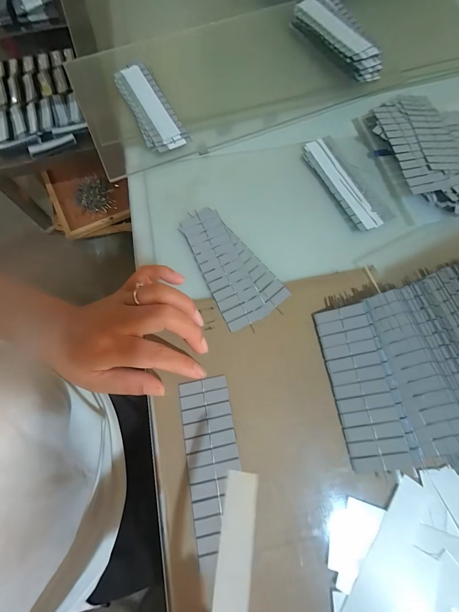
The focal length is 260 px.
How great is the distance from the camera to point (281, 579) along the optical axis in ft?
0.60

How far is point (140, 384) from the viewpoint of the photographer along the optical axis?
20.4cm

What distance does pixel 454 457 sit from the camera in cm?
19.7

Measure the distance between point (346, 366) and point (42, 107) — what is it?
1.16m

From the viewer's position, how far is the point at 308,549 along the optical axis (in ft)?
0.62

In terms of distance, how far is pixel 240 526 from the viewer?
0.14m

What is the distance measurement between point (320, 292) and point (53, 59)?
47.64 inches

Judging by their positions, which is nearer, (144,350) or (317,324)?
(144,350)

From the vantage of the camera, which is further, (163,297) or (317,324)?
(317,324)

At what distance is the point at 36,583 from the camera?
0.616ft

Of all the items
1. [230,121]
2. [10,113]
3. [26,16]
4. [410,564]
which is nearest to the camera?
[410,564]

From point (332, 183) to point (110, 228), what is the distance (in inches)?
35.99

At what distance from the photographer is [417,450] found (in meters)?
0.20

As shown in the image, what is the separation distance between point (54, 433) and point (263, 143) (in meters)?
0.38

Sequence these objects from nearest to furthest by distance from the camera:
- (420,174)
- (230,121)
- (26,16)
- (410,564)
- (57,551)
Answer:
(410,564), (57,551), (420,174), (230,121), (26,16)

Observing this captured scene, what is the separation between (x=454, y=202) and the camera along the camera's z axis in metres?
0.27

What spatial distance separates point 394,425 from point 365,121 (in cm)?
33.9

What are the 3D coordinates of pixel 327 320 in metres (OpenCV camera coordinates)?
(0.087, 0.013, 0.235)

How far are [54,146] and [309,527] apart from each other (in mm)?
1052

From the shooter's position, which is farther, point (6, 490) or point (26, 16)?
point (26, 16)

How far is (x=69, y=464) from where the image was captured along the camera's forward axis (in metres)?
0.26

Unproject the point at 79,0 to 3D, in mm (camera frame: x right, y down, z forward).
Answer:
(-218, -443, 383)

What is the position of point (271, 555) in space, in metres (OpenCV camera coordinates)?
(0.030, 0.179, 0.189)
